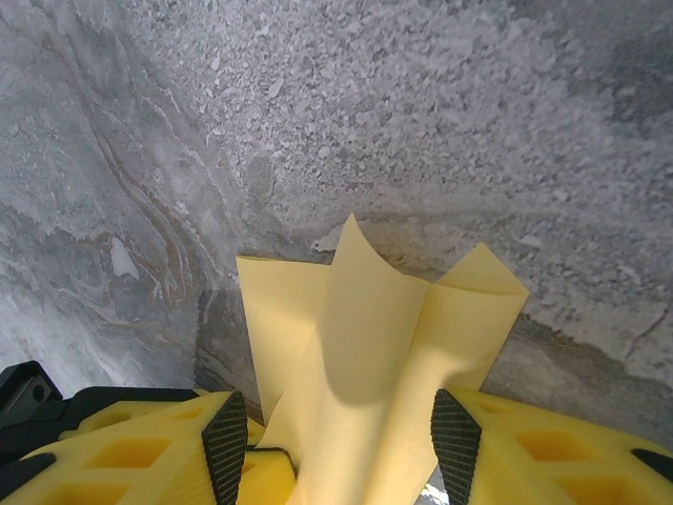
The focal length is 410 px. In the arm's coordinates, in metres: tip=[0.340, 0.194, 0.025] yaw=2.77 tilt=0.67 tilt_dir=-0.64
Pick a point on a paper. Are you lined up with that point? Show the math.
Paper: pixel (355, 341)
Where the gripper would land if lowered straight down: (364, 389)
Offset right in the image ≈ -0.002 m
Offset up in the image ≈ 0.012 m
Image right, in the arm's axes = (cos(yaw), sin(yaw)) = (cos(2.77), sin(2.77)) = (-0.932, 0.363)
Image up, in the arm's axes = (-sin(yaw), cos(yaw)) = (-0.363, -0.932)
Move = offset right * image right + offset up * image up = -0.002 * (-0.932, 0.363) + 0.012 * (-0.363, -0.932) = (-0.002, -0.012) m
New position = tip + move = (0.340, 0.194) + (-0.002, -0.012) = (0.338, 0.182) m
Distance to move = sqrt((-0.002)^2 + (-0.012)^2) = 0.012 m
Lined up (within 0.02 m)? 0.012 < 0.02, so yes
